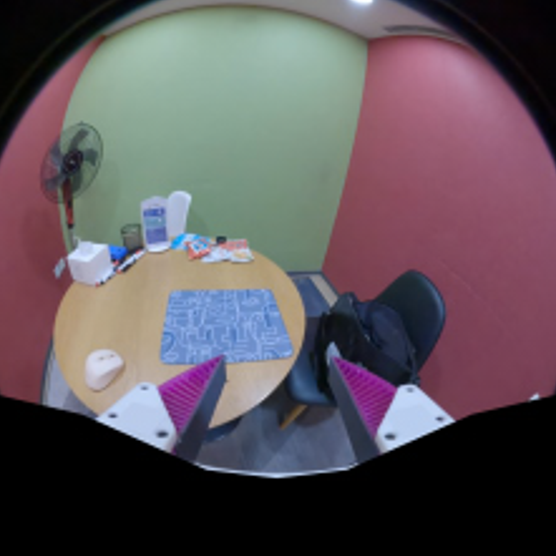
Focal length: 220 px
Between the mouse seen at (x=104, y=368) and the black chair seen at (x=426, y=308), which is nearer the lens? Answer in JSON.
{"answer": "mouse"}

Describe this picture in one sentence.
A gripper with two pink-ridged fingers faces a wooden table holding a patterned mat and assorted small items, in a room with green and red walls, a fan and a chair with a black bag on it.

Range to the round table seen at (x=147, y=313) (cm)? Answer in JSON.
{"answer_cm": 50}

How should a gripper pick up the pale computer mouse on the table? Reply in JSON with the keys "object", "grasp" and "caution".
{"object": "computer mouse", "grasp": "close the fingers gently on its two opposite sides and lift straight up", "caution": "its curved surface may slip, so keep a steady, light grip"}

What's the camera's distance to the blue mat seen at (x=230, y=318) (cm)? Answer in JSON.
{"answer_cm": 54}

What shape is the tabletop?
Round

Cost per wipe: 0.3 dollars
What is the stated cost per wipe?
The stated cost per wipe is 0.3 dollars.

